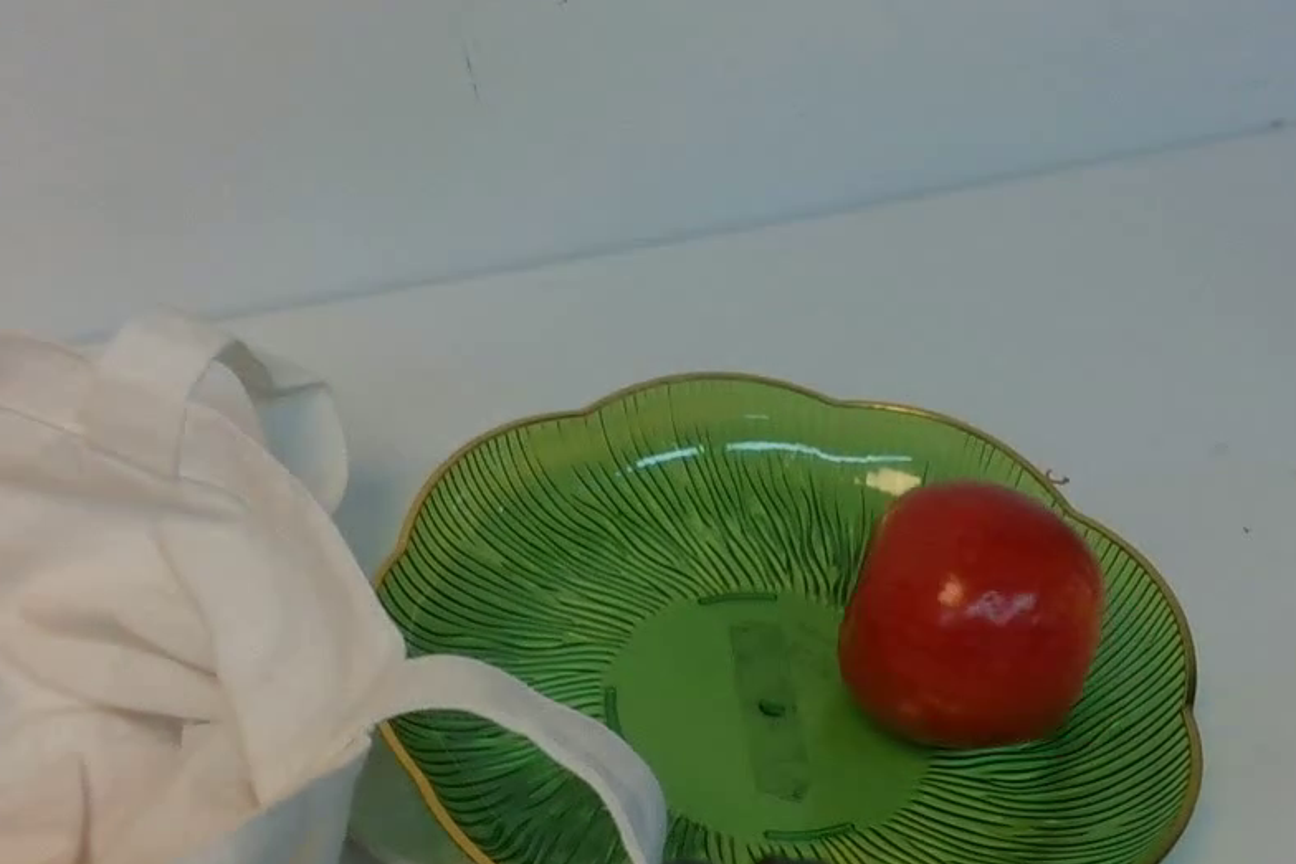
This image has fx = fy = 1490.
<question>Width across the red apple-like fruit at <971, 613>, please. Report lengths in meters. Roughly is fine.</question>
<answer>About 0.07 m</answer>
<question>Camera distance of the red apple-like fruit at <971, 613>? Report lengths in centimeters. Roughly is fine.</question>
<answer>About 41 cm</answer>
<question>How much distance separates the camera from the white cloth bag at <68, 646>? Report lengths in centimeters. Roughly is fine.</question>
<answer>About 44 cm</answer>
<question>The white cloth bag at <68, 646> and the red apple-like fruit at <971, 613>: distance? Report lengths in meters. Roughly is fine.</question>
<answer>About 0.26 m</answer>
